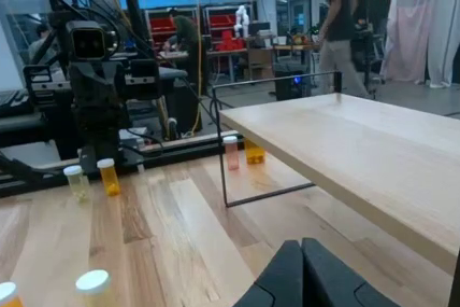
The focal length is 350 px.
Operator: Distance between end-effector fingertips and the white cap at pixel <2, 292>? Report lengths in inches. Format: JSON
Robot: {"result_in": 11.9}
